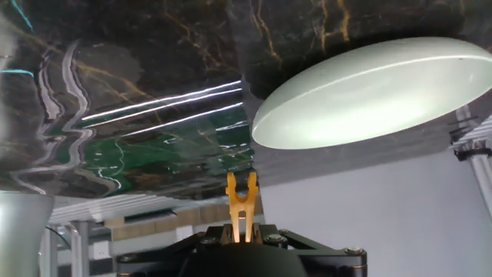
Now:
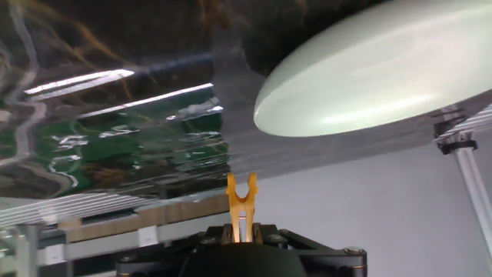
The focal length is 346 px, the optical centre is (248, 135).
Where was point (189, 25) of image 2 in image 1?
[197, 75]
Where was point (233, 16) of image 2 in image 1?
[228, 68]
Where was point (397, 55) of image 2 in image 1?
[370, 83]
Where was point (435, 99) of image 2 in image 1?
[414, 116]
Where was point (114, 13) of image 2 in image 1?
[146, 72]
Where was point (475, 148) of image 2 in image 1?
[489, 155]
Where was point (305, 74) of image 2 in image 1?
[280, 108]
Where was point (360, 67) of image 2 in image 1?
[341, 93]
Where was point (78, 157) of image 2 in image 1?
[121, 165]
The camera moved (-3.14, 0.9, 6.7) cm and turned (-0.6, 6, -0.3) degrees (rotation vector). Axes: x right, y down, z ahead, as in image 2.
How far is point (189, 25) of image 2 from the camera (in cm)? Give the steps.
Same point in image 1: (197, 75)
Lens distortion: small
Corrected for the turn = (197, 75) rotated by (0.6, -6, 0.3) degrees = (159, 70)
Shift in y = 70 - 25 = 45 px
Pixels from centre = 70 - 135 = -65 px
Depth = (focal length × move down - pixels from centre × move ahead) / shift = (346 × 0.9 - (-65) × 6.7) / 45 = (311.4 - (-435.5)) / 45 = 746.9 / 45 = 16.6 cm
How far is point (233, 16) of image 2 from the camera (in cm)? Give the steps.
Same point in image 1: (228, 68)
Lens distortion: small
Corrected for the turn = (228, 68) rotated by (0.6, -6, 0.3) degrees = (192, 63)
Shift in y = 63 - 16 = 47 px
Pixels from centre = 63 - 135 = -72 px
Depth = (focal length × move down - pixels from centre × move ahead) / shift = (346 × 0.9 - (-72) × 6.7) / 47 = (311.4 - (-482.4)) / 47 = 793.8 / 47 = 16.9 cm
